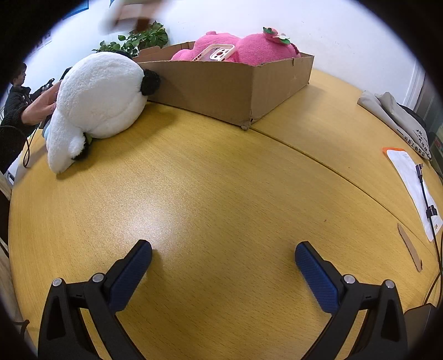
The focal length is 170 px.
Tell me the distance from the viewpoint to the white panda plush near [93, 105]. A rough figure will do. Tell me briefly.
Maybe 0.14 m.
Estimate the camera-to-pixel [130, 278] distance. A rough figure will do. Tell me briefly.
0.07 m, roughly.
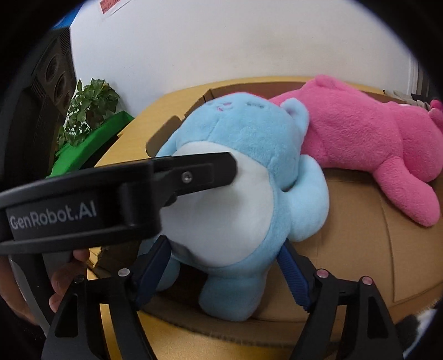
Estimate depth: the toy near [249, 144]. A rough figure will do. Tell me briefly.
It's about 0.10 m away.
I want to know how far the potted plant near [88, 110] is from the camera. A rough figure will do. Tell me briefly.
The potted plant near [88, 110] sits about 0.59 m away.
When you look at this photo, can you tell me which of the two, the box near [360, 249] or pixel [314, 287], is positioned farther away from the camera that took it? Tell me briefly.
Farther: the box near [360, 249]
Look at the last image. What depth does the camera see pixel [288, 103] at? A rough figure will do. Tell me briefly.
Roughly 0.15 m from the viewpoint.
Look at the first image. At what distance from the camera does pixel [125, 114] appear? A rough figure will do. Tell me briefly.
Roughly 0.18 m from the viewpoint.
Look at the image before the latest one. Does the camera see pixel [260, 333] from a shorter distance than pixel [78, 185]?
yes
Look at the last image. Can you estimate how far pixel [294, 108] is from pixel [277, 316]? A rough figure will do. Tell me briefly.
Somewhere around 0.18 m.
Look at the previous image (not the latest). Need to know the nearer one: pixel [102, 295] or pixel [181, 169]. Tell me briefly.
Closer: pixel [102, 295]
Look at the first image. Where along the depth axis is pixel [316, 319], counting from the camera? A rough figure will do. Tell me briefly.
Looks like 0.07 m.
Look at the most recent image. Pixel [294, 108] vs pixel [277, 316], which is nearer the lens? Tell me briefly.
That's pixel [277, 316].
